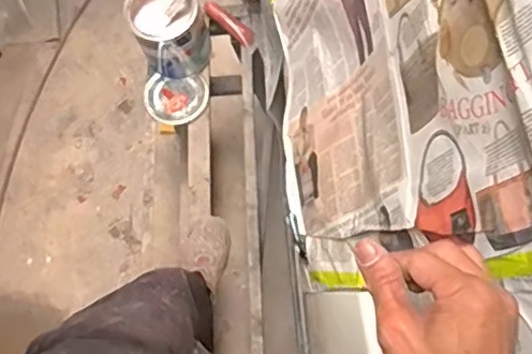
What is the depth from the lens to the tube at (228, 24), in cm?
154.8
